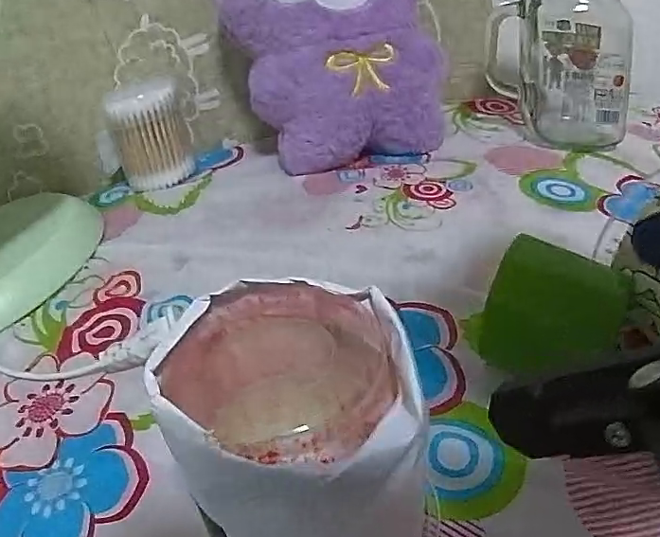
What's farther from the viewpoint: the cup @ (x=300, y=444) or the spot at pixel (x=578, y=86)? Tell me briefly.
The spot at pixel (x=578, y=86) is more distant.
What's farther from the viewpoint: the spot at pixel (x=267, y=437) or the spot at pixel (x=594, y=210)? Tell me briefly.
The spot at pixel (x=594, y=210) is more distant.
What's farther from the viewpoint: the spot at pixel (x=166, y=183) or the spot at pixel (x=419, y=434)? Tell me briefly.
The spot at pixel (x=166, y=183) is more distant.
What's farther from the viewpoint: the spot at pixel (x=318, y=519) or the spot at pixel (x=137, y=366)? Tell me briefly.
The spot at pixel (x=137, y=366) is more distant.
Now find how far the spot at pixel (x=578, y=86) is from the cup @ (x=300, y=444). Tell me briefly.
The distance is about 35.7 cm.
